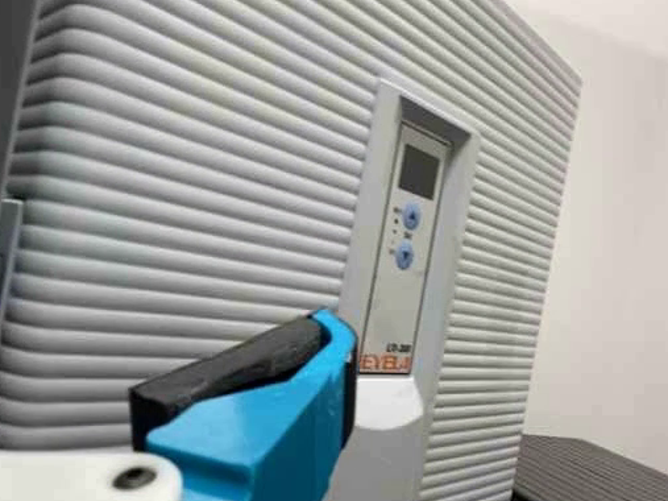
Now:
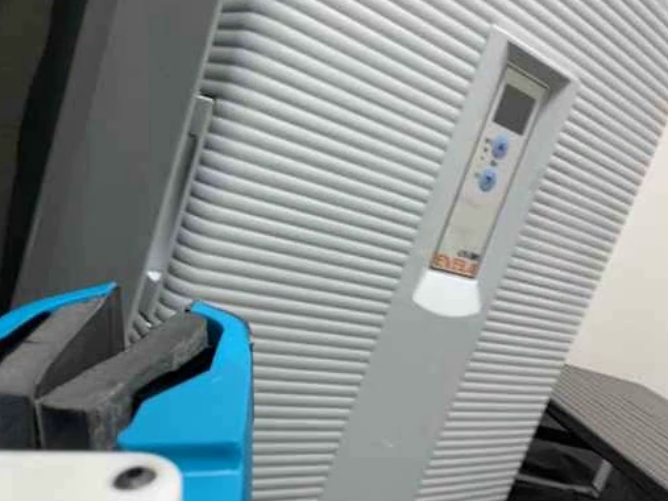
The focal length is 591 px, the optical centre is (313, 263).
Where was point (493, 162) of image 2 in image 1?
[407, 235]
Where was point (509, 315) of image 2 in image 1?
[454, 410]
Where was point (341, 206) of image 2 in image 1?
[232, 318]
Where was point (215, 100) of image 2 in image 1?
[26, 202]
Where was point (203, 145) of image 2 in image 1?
[14, 268]
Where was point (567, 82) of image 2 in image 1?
[468, 137]
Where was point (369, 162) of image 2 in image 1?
[260, 256]
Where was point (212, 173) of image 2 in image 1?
[30, 306]
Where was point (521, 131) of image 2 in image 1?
[430, 195]
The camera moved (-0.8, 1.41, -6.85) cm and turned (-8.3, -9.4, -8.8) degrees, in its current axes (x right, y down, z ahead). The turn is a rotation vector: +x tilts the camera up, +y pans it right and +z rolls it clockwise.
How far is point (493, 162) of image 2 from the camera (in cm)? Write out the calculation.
In image 1: (407, 235)
Lens distortion: small
Corrected for the turn = (407, 235) rotated by (8.3, 9.4, 8.8) degrees = (522, 169)
Disparity in x = 522 - 493 = 29 px
Pixels from centre = 522 - 313 = 209 px
Depth = (focal length · move right - pixels from centre · move ahead) / disparity = (591 · (-0.8) - 209 · (-6.85)) / 29 = (-472.8 - (-1431.65)) / 29 = 958.85 / 29 = 33.1 cm
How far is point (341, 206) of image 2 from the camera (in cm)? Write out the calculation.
In image 1: (232, 318)
Lens distortion: small
Corrected for the turn = (232, 318) rotated by (8.3, 9.4, 8.8) degrees = (329, 227)
Disparity in y = 227 - 206 = 21 px
Pixels from centre = 227 - 263 = -36 px
Depth = (focal length · move down - pixels from centre · move ahead) / disparity = (591 · 1.41 - (-36) · (-6.85)) / 21 = (833.31 - 246.6) / 21 = 586.71 / 21 = 27.9 cm
